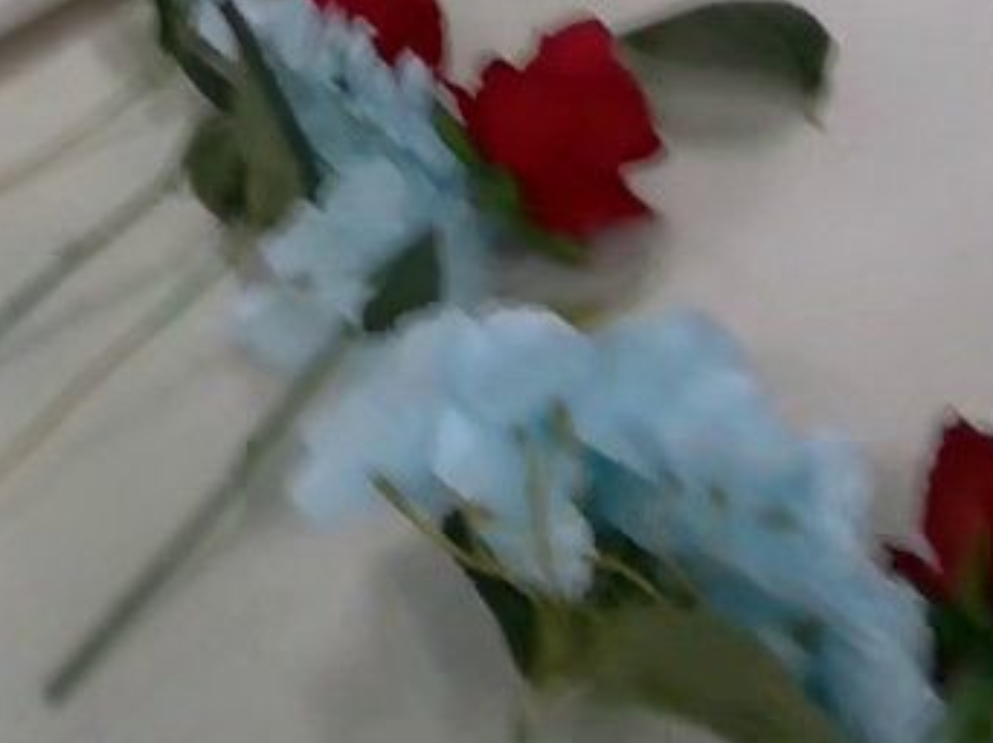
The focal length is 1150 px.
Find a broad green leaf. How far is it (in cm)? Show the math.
Location: (776, 39)
Opposite edges: (663, 15), (832, 60)
Size in pixels = sqrt((832 - 663)**2 + (60 - 15)**2) = 175 px
Real size ~ 7.6 cm
Distance from the camera = focal length * real size / size in pixels = 1150 * 7.6 / 175 = 49.9 cm
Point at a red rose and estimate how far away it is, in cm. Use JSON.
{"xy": [399, 7], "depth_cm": 47.8}
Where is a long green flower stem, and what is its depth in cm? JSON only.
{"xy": [262, 445], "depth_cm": 44.3}
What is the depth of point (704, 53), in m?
0.506
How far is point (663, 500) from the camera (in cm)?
30.8
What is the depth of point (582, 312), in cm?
42.2
